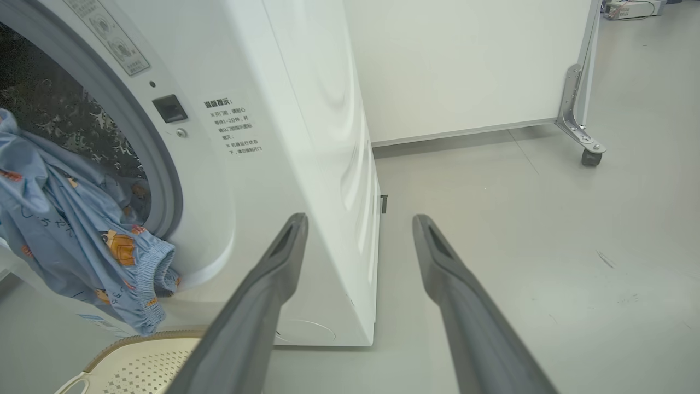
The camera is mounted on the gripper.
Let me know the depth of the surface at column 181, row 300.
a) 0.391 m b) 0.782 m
a)
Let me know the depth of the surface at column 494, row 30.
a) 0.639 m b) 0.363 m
a)
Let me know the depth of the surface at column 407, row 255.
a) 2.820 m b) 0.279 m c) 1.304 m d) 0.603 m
d)
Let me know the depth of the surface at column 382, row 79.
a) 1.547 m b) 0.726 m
b)
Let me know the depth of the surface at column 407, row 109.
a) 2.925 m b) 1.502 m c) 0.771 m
c)
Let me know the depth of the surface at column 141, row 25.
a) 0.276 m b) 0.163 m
b)
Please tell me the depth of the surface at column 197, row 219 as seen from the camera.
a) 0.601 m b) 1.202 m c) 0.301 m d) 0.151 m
c)
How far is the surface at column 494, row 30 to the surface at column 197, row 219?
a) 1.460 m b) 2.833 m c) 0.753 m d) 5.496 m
c)
